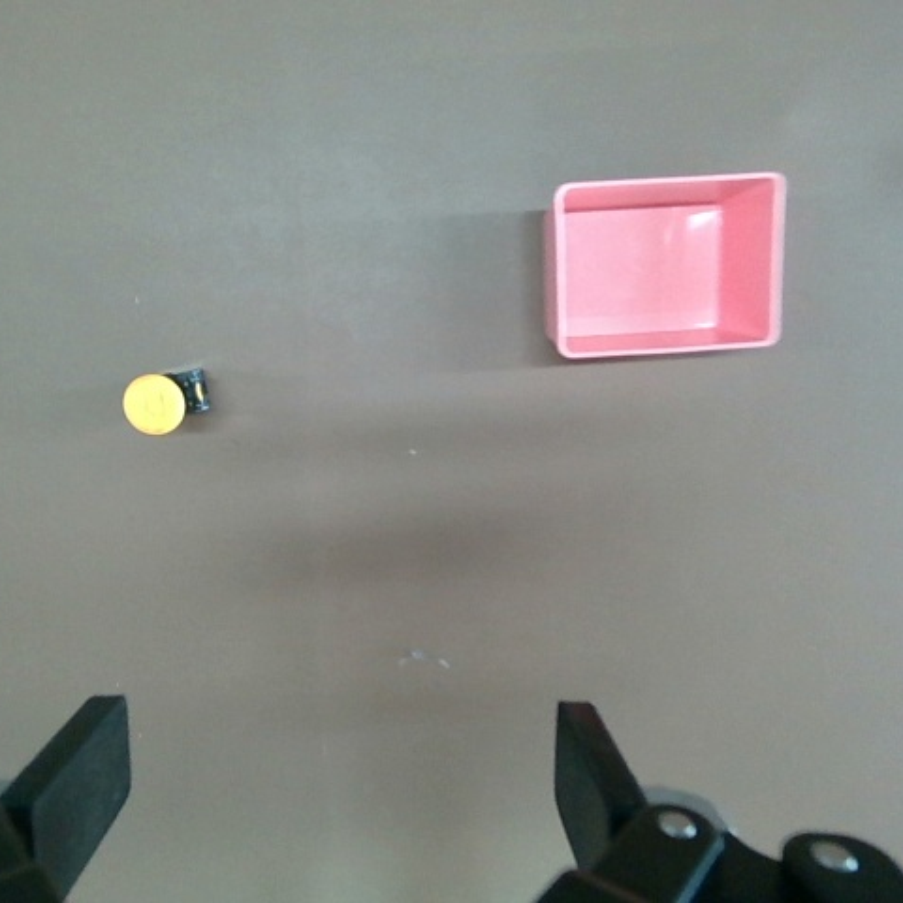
[INFO] wrist image vertical delta from the gripper axis to the yellow button: up: 57 mm
[INFO] lateral correction for the yellow button: left
[INFO] lens-to-yellow button distance: 462 mm
